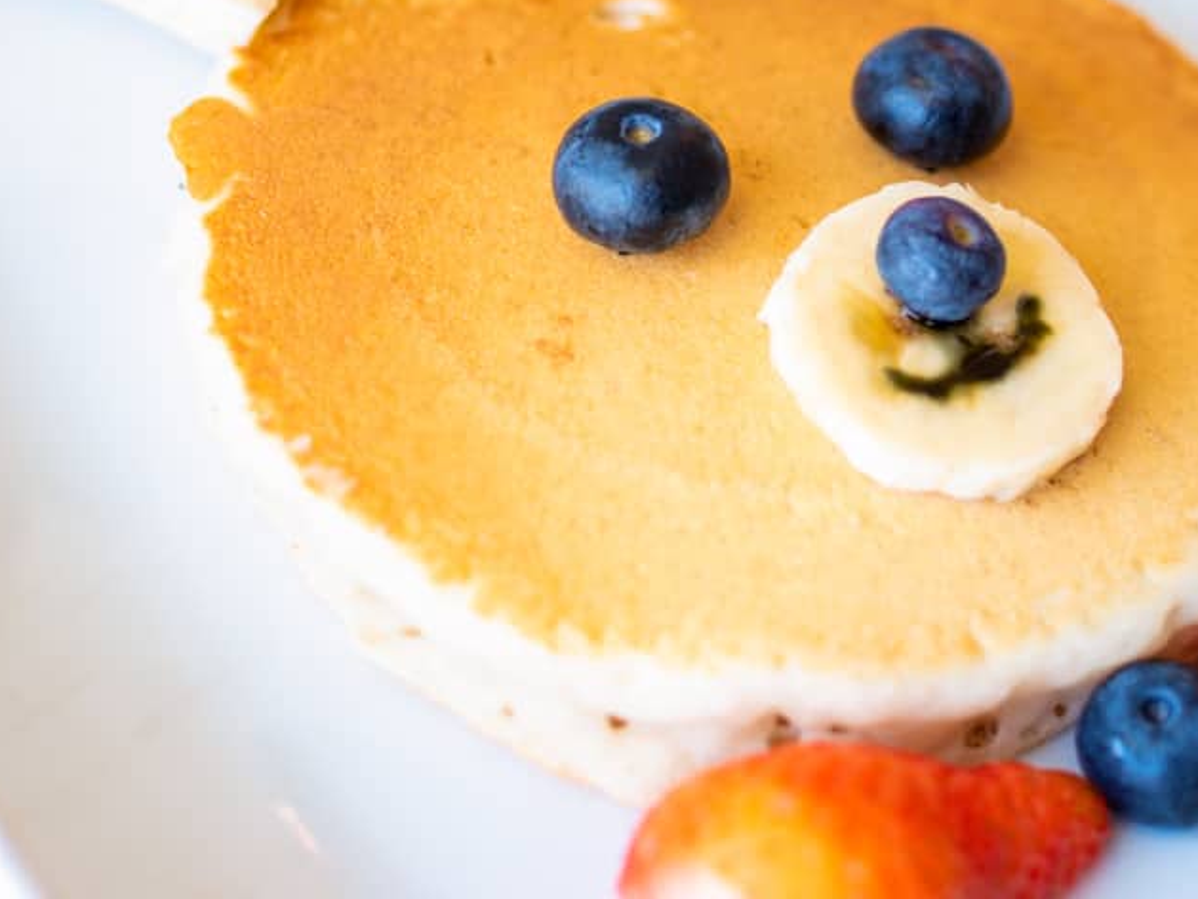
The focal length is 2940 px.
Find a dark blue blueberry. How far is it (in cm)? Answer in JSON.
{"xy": [1160, 741], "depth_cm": 23.8}
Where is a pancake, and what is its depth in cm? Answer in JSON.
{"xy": [648, 383], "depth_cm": 25.8}
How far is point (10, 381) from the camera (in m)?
0.263
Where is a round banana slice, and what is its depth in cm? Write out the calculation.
Location: (943, 374)
Endpoints: (764, 305), (1111, 402)
Size in pixels = sqrt((1111 - 764)^2 + (402 - 305)^2) = 360 px
Physical size ≈ 3.1 cm
Distance = focal length * physical size / size in pixels = 2940 * 3.1 / 360 = 25.3 cm
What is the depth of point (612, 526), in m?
0.248
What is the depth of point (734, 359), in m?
0.260
